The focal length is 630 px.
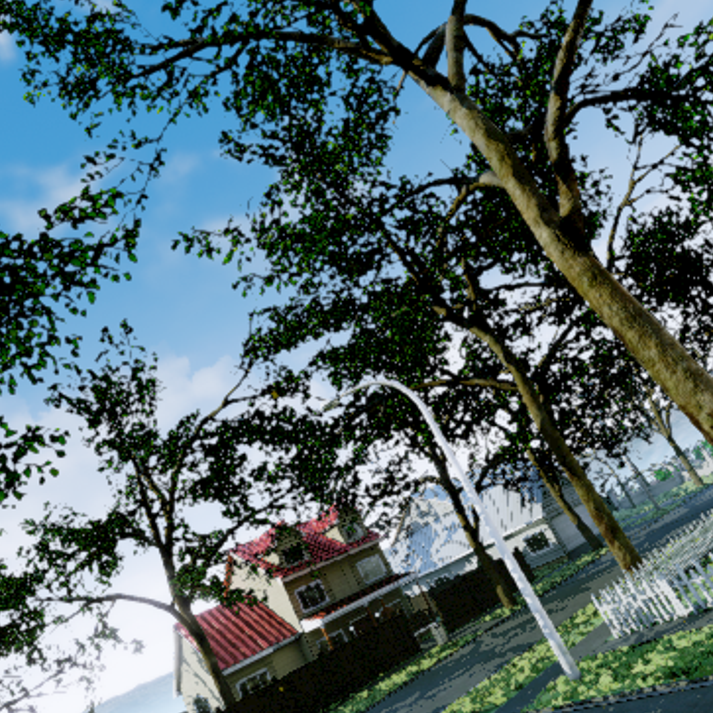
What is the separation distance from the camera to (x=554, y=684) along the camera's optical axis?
50.3 ft

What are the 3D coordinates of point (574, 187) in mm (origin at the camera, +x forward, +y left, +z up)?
(18141, -5860, 4602)

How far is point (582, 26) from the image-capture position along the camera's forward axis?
17364 mm

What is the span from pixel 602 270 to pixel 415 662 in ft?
66.5

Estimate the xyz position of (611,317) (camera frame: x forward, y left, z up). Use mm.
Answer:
(17228, -6538, 983)

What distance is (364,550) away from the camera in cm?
4016

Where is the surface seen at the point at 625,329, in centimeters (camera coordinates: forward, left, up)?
(1704, -681, 67)

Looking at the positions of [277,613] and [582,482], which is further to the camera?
[277,613]

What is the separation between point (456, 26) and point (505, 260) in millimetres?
8762

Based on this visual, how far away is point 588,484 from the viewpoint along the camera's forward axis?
24.7 meters

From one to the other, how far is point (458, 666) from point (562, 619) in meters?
4.22

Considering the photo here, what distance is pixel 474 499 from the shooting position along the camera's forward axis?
16004mm

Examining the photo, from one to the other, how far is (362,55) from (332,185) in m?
4.86

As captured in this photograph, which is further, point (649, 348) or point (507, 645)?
point (507, 645)

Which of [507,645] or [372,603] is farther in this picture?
[372,603]

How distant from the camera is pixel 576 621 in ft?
69.7

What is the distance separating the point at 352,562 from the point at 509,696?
23893 mm

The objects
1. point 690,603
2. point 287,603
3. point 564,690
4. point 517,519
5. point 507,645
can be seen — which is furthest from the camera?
point 517,519

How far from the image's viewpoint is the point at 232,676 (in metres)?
31.9

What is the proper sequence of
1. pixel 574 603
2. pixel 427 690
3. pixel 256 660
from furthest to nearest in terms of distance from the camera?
1. pixel 256 660
2. pixel 574 603
3. pixel 427 690

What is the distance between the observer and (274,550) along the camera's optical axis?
3556cm

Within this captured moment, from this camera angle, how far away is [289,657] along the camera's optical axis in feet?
112

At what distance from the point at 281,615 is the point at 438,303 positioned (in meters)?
20.6
